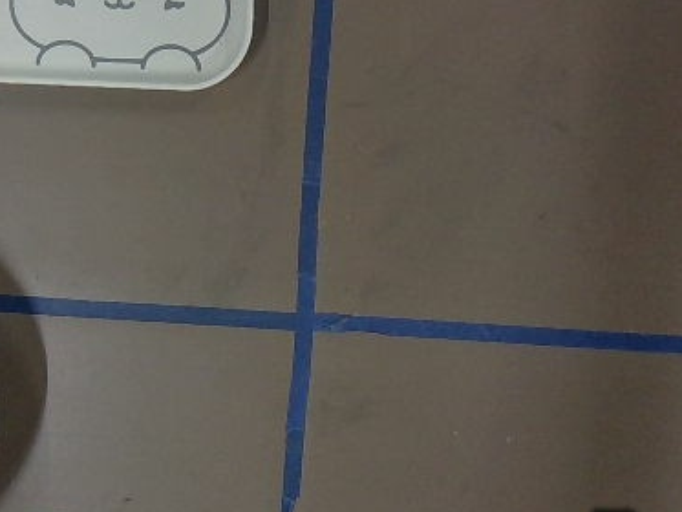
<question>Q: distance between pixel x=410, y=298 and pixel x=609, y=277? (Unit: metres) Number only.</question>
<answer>0.108</answer>
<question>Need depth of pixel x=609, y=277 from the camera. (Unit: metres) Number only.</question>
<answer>0.477</answer>
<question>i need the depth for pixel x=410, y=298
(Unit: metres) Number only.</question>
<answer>0.472</answer>
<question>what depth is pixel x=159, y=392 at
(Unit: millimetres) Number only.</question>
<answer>470</answer>
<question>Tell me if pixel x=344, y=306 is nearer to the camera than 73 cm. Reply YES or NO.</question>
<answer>YES</answer>
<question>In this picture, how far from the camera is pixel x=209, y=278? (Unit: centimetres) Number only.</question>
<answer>46.2</answer>
